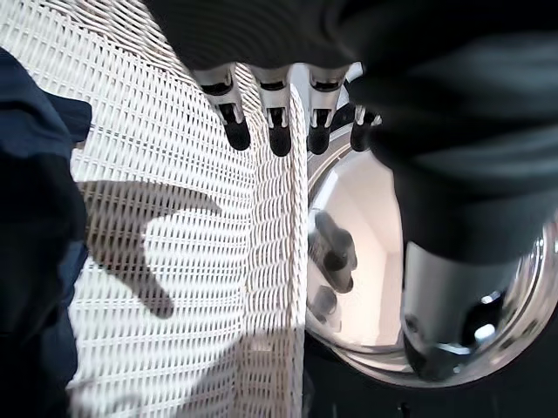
Do you think pixel (283, 178) or pixel (12, 225) is closer to the camera?

pixel (12, 225)

Can you tell if pixel (275, 220) is closer to the camera than pixel (96, 202)? (Y/N)

N.

Estimate the distance between the camera and pixel (66, 16). Report lengths in millimetres. Leave out the unit.

226

Distance of pixel (270, 280) from the lens in millimetres? Leave out the unit.

274

How far back from the lens is pixel (22, 275) in millimetres? Leave out the unit.

159

distance from pixel (270, 280) to pixel (66, 16) in millimetres? Leave out the unit.

290

